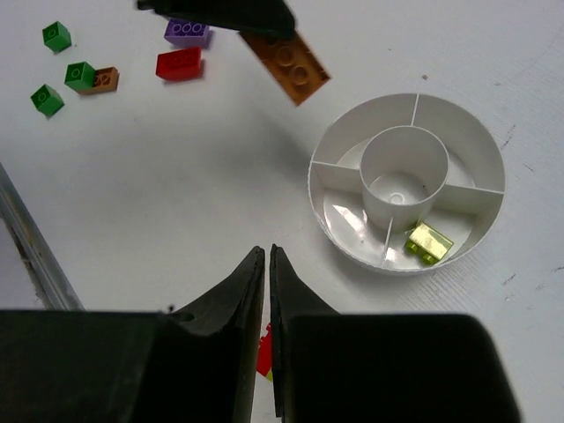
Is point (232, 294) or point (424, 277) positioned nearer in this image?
point (232, 294)

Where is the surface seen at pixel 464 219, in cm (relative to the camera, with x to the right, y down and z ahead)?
(16.9, 0.3, 31.8)

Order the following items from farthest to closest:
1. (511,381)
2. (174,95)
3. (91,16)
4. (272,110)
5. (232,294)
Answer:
(91,16)
(174,95)
(272,110)
(511,381)
(232,294)

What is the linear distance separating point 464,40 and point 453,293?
10.97 inches

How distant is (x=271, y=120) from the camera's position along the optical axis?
421mm

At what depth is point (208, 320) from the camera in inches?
2.90

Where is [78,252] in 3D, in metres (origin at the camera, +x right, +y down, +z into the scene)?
(-0.267, 0.047, 0.449)

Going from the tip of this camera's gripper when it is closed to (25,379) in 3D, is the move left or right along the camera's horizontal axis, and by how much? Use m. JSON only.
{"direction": "left", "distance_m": 0.016}

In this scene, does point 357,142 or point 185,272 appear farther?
point 185,272

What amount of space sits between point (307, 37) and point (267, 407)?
0.453 m

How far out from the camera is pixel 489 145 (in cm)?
26.6

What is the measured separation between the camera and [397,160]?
309mm

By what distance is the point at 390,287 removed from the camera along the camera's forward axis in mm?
341

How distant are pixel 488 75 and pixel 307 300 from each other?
39.0 centimetres

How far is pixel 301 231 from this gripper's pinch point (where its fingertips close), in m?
0.230

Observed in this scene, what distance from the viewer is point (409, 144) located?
27.3cm

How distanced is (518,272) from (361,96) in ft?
0.798

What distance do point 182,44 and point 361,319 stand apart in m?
0.528

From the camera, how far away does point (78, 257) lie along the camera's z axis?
44.7 cm

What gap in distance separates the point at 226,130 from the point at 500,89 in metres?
0.309

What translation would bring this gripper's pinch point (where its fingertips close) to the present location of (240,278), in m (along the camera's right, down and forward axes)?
(-0.007, 0.003, -0.042)

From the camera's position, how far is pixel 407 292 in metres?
0.336

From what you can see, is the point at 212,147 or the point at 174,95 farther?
the point at 174,95

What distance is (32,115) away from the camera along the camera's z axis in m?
0.537

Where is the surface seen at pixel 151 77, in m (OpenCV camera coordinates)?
(-0.187, -0.200, 0.490)

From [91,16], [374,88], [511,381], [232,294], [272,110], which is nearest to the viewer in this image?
[232,294]

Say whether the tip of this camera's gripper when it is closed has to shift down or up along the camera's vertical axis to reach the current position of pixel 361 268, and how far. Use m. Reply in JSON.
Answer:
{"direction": "down", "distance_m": 0.036}
